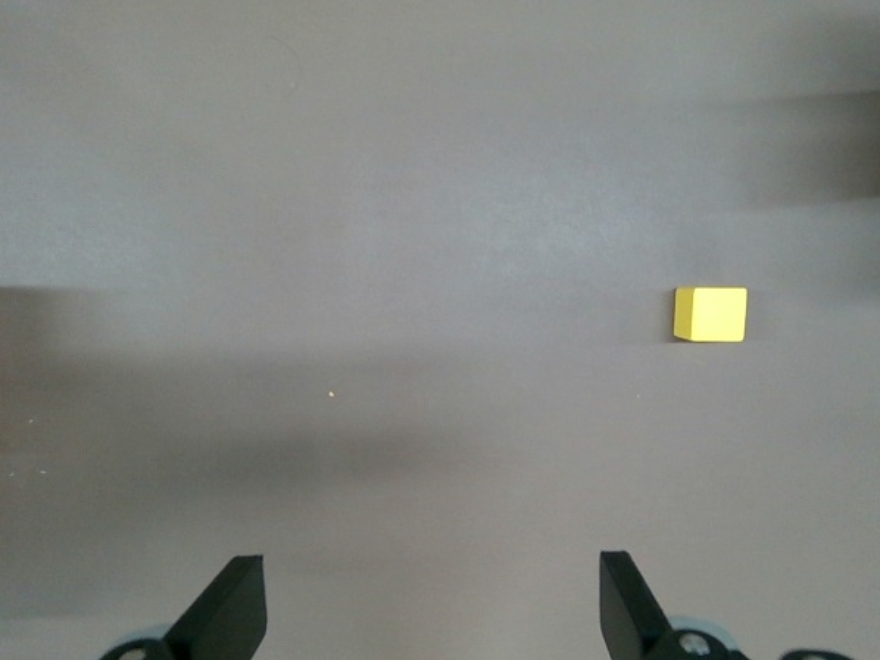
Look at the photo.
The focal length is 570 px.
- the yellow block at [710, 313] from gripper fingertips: 44.0 cm
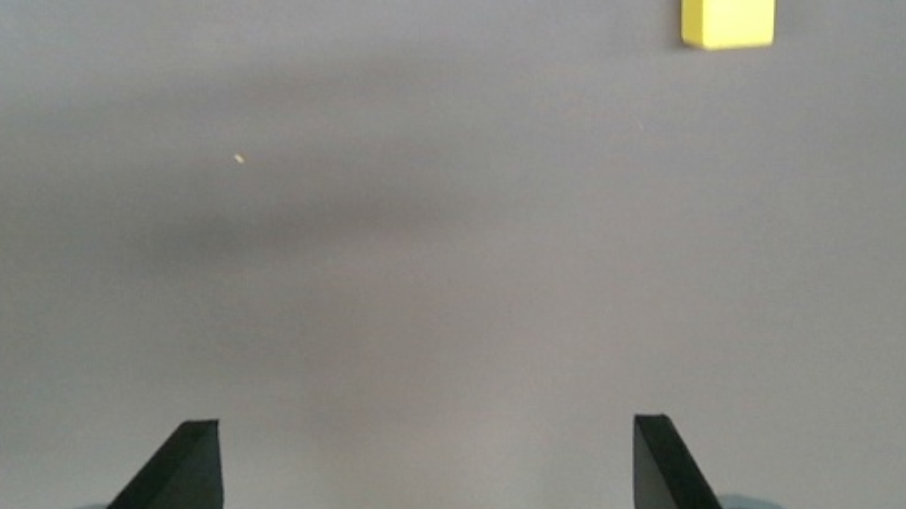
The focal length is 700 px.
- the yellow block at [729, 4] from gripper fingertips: 40.6 cm
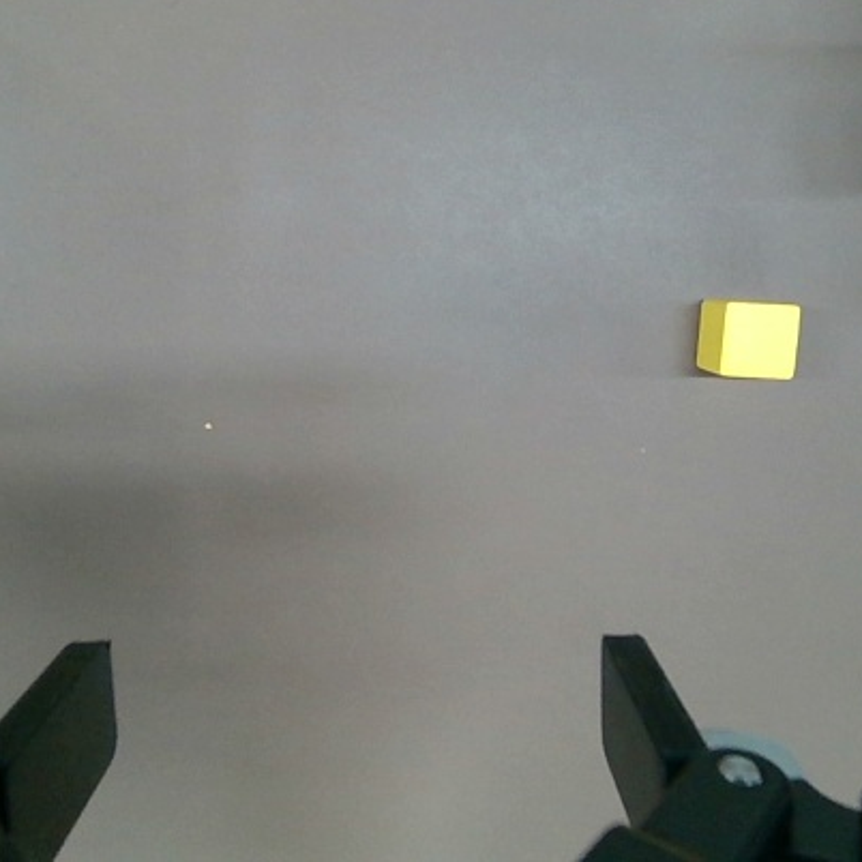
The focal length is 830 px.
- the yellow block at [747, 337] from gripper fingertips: 45.0 cm
